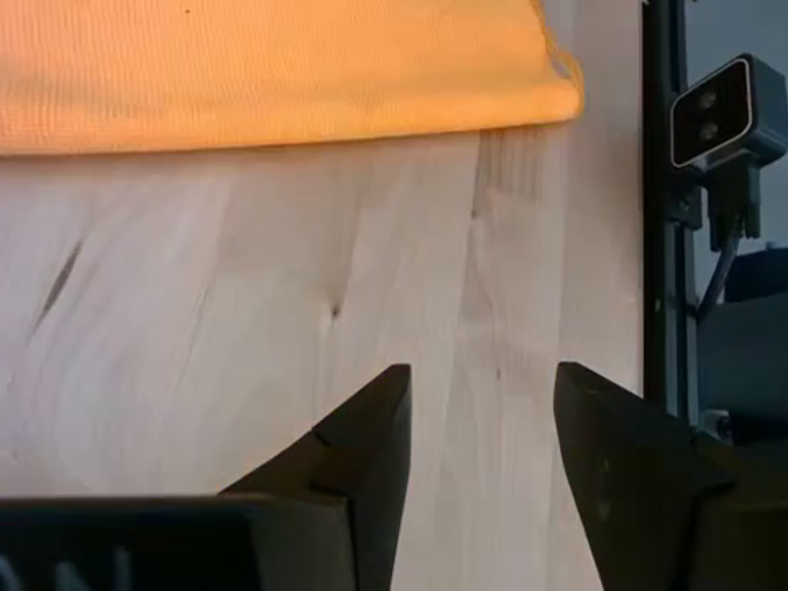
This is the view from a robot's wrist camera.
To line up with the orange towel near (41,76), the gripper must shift left.
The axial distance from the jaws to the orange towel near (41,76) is 99 millimetres.
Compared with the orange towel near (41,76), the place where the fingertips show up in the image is lower.
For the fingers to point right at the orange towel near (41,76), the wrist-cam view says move up.
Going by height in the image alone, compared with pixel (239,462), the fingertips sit higher.
